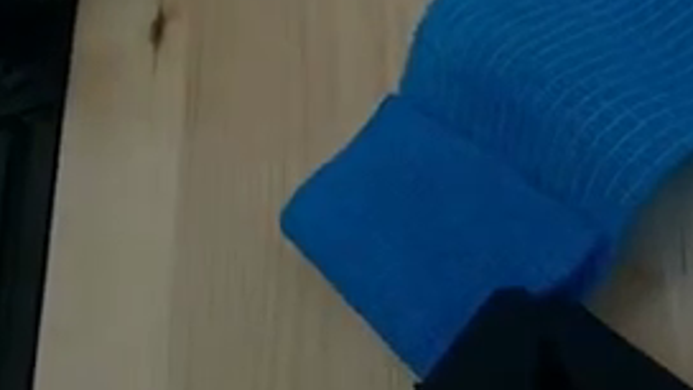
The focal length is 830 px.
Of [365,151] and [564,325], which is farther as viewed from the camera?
[365,151]

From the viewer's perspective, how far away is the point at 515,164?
0.120m

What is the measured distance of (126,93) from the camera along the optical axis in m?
0.176

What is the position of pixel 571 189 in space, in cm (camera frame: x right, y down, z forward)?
(3.2, -0.1, 11.3)

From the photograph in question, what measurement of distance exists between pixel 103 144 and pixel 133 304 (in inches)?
1.41

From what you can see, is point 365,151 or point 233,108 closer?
point 365,151

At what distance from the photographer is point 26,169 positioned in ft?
0.600

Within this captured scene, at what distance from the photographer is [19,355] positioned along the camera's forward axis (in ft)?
0.551

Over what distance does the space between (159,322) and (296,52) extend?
5.6cm

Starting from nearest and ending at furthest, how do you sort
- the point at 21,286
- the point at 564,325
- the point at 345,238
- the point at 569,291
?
the point at 564,325, the point at 569,291, the point at 345,238, the point at 21,286

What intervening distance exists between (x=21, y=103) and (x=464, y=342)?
5.31 inches

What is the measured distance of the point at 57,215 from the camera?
6.90 inches

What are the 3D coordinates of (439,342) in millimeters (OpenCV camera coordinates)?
(14, 21, 118)

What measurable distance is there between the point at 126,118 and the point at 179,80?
0.014 m

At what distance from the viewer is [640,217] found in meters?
0.117

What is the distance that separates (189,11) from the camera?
0.572 feet

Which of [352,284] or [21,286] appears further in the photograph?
[21,286]

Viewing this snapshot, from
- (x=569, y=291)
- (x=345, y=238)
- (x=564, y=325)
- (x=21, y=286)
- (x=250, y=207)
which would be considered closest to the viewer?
(x=564, y=325)

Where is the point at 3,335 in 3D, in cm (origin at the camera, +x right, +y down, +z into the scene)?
(-6.6, 2.7, 17.2)

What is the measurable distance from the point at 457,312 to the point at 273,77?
0.063 meters

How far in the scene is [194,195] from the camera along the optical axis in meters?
0.160

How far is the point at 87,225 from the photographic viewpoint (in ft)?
0.560

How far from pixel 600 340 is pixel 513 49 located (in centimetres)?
5.2
